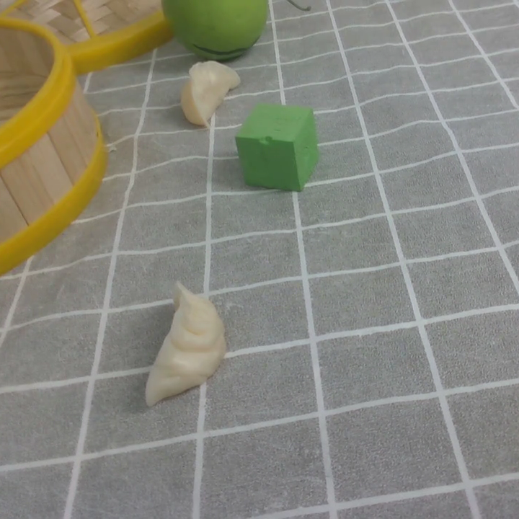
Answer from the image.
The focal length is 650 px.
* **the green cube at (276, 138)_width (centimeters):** 4.5
